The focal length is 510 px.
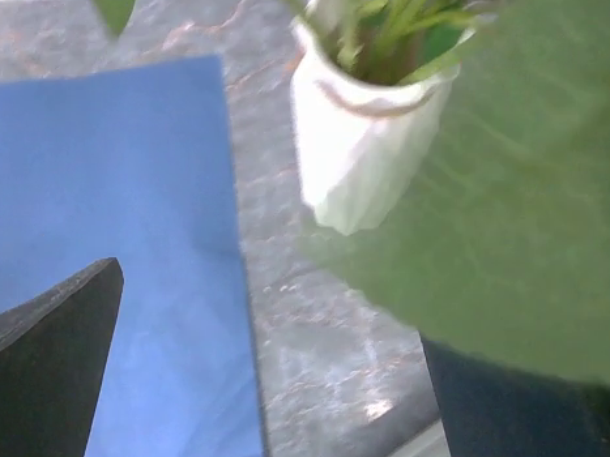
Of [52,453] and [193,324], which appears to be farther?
[193,324]

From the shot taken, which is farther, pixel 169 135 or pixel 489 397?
pixel 169 135

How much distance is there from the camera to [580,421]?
73mm

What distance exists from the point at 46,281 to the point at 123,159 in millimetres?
123

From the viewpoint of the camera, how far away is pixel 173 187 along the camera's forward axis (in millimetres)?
436

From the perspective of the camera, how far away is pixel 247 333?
1.346 feet

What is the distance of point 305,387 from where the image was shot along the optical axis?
404 mm

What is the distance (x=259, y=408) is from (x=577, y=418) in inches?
13.81

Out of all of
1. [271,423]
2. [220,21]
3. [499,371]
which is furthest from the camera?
[220,21]

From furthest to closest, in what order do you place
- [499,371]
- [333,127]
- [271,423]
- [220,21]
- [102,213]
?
1. [220,21]
2. [102,213]
3. [271,423]
4. [333,127]
5. [499,371]

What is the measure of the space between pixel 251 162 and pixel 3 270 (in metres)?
0.233

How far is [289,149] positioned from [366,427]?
0.231m

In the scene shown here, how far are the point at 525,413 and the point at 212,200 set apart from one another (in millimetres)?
368

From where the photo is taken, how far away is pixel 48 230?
0.431 m

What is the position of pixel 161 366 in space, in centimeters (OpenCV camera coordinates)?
(-11.5, 11.0, 40.8)

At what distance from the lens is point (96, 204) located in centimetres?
43.5

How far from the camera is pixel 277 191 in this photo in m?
0.435

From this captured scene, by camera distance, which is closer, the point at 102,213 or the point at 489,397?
the point at 489,397

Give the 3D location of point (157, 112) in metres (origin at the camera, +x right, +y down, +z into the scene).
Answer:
(-0.134, -0.105, 0.451)

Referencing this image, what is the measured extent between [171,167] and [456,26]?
12.00 inches

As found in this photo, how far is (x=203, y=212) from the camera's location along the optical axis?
16.99 inches

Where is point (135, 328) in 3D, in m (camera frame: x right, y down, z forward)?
(-0.139, 0.081, 0.414)

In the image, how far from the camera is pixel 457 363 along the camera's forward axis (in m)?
0.117
